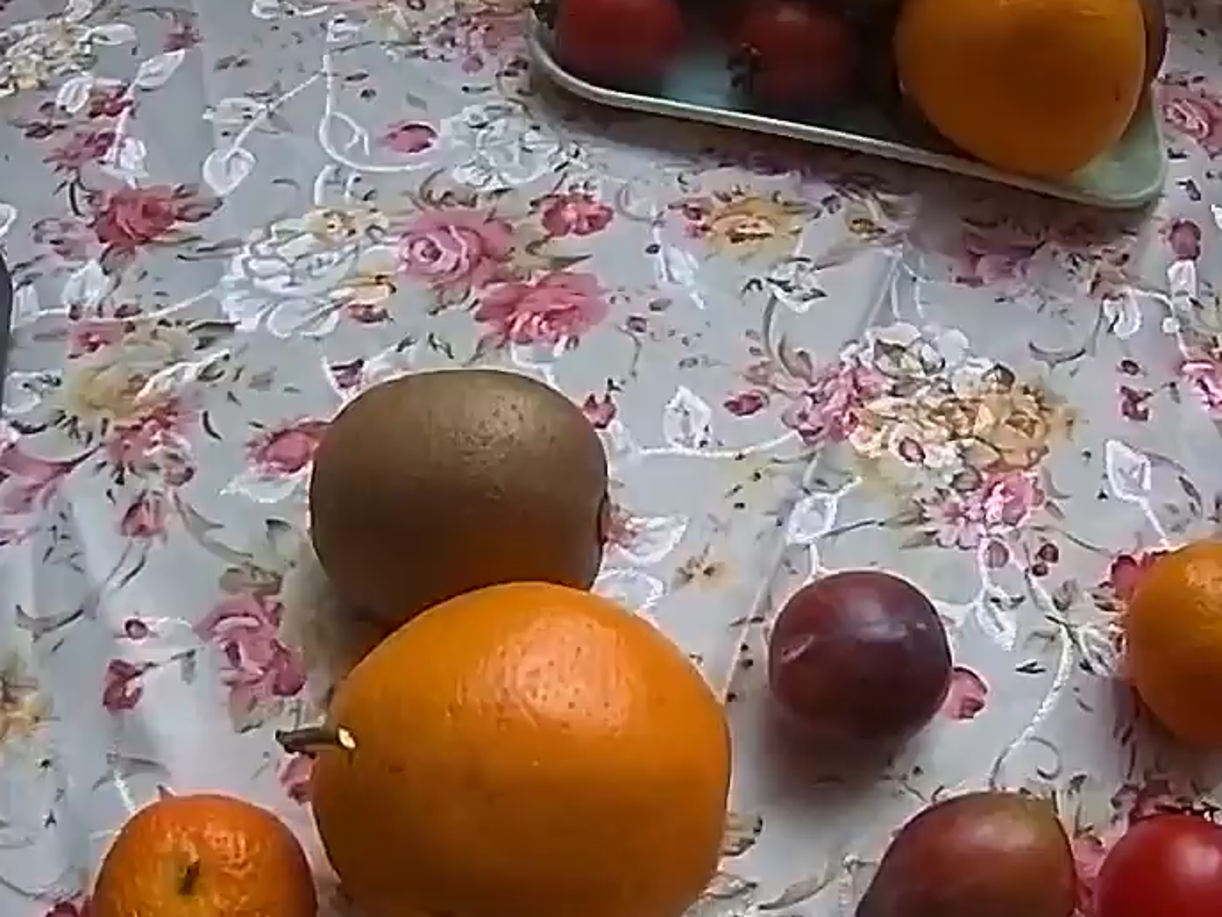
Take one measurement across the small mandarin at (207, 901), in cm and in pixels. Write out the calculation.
Actual span ~ 4.0 cm
Edges: (89, 901), (317, 901)
Apparent span = 317 - 89 = 228 px
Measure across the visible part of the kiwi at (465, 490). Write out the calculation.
Actual span ~ 5.8 cm
Edges: (309, 537), (605, 449)
Apparent span = sqrt((605 - 309)**2 + (537 - 449)**2) = 309 px
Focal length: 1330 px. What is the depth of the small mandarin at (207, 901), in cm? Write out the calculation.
Distance = focal length * actual span / apparent span = 1330 * 4.0 / 228 = 23.3 cm
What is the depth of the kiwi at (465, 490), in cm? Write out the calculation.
Distance = focal length * actual span / apparent span = 1330 * 5.8 / 309 = 25.0 cm
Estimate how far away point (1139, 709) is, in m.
0.264
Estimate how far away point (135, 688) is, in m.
0.263
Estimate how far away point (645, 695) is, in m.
0.205
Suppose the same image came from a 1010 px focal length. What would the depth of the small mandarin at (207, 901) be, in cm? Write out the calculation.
Distance = focal length * actual span / apparent span = 1010 * 4.0 / 228 = 17.7 cm
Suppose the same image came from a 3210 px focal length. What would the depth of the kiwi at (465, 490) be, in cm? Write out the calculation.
Distance = focal length * actual span / apparent span = 3210 * 5.8 / 309 = 60.3 cm
